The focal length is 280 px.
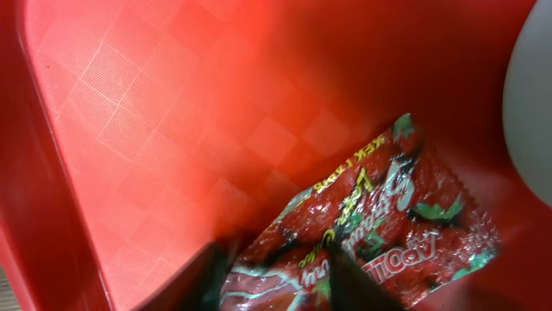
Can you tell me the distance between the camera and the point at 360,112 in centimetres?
9.0

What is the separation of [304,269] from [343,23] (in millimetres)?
76

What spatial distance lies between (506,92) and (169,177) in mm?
113

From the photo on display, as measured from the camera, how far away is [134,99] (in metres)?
0.084

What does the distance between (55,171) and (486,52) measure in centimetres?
14.0

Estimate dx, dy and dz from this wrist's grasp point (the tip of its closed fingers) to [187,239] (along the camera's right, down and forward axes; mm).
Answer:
(-30, -5, 2)

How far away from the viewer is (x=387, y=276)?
0.294 ft

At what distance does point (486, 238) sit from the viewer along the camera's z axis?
93 mm

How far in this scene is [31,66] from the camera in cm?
7.9

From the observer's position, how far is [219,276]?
8.4cm

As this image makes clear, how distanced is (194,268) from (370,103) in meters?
0.071

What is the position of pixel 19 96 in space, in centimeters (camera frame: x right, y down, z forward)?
(-7.2, -1.7, 7.8)

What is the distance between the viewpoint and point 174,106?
8.6 cm

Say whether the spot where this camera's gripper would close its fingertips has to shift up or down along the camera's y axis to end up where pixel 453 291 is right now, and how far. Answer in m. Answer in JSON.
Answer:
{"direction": "down", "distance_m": 0.019}

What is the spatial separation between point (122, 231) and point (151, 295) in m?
0.027

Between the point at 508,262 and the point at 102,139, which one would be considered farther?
the point at 508,262

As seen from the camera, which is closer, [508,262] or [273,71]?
[273,71]

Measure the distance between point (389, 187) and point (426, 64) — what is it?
0.133 ft

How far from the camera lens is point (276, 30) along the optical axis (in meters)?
0.082

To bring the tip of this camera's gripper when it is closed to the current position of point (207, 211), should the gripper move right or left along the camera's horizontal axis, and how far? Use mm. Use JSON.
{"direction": "left", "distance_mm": 22}

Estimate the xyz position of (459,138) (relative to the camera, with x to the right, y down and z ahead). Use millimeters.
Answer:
(61, -6, 92)

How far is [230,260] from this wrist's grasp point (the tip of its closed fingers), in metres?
0.016

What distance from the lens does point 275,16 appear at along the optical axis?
0.265 feet

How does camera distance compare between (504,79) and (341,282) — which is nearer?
(341,282)

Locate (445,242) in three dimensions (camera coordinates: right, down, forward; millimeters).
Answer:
(55, 28, 89)
